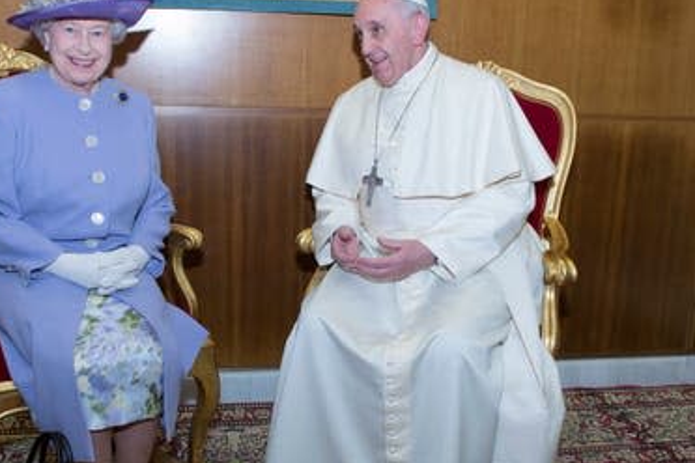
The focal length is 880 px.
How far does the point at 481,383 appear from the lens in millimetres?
2595

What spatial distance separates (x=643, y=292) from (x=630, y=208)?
16.6 inches

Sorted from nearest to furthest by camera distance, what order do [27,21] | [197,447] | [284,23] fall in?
[27,21] < [197,447] < [284,23]

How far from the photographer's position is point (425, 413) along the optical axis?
8.66 ft

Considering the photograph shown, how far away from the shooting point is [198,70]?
3.63 meters

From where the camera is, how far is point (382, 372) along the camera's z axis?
8.64 ft

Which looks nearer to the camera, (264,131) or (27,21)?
(27,21)

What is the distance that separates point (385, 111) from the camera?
3044 millimetres

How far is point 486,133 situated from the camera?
2.92 meters

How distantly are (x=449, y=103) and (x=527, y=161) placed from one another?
33 centimetres

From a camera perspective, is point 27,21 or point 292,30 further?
point 292,30

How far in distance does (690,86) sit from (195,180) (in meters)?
2.27

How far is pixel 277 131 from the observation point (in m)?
3.74

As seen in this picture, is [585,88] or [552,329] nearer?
[552,329]

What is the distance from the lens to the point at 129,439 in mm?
2585

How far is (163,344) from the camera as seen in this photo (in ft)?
8.46

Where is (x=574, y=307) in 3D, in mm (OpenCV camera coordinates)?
(1058, 354, 4169)

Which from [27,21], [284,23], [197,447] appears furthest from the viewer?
[284,23]

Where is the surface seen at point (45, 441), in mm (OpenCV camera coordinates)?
(-831, 579, 2396)

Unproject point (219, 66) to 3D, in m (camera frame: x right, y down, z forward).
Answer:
(-0.53, -0.68, 3.64)

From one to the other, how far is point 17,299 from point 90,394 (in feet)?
1.16

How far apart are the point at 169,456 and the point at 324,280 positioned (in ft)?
2.95

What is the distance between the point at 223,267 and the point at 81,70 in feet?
4.62
